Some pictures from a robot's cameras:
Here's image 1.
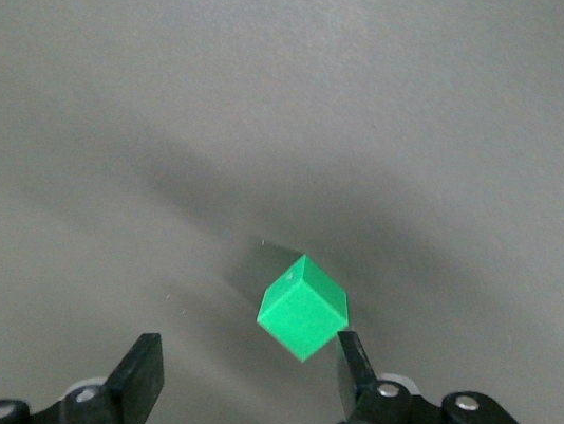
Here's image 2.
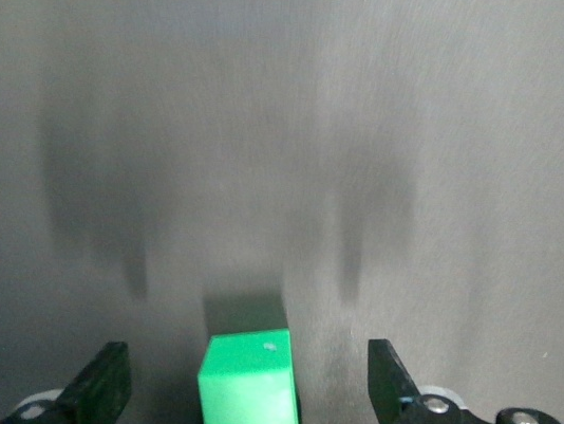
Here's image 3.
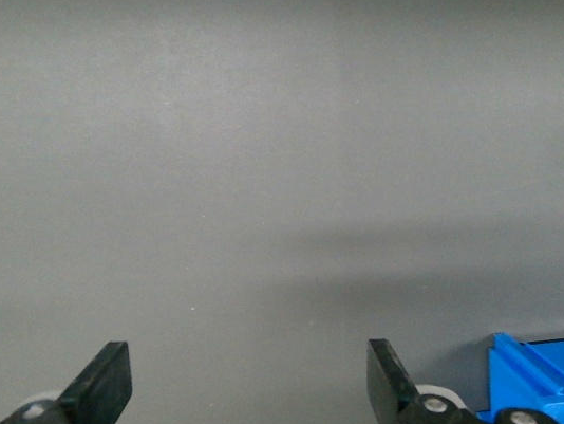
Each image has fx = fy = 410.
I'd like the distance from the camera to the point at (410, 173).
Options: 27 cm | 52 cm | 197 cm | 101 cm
52 cm
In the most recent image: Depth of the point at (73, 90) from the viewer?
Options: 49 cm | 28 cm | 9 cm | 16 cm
49 cm
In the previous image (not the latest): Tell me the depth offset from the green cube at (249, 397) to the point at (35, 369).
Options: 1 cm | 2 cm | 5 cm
5 cm
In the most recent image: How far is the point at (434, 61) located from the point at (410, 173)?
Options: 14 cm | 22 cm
14 cm
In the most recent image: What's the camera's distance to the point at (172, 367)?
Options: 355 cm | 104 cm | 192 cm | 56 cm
56 cm
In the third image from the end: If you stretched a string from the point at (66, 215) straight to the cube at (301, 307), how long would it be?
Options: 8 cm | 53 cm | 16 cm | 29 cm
16 cm
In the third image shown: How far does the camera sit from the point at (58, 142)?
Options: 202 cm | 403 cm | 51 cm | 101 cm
51 cm
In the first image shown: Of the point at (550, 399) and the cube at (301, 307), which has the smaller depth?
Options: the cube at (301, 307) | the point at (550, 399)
the cube at (301, 307)
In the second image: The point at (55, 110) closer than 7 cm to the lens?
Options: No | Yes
No
